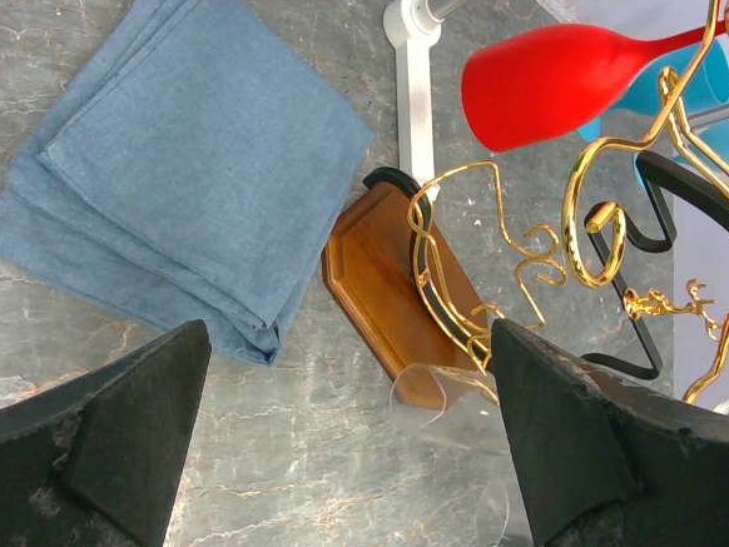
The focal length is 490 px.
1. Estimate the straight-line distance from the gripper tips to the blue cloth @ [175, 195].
About 9.0 inches
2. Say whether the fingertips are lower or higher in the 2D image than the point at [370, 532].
Higher
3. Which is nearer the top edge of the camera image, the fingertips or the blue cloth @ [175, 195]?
The blue cloth @ [175, 195]
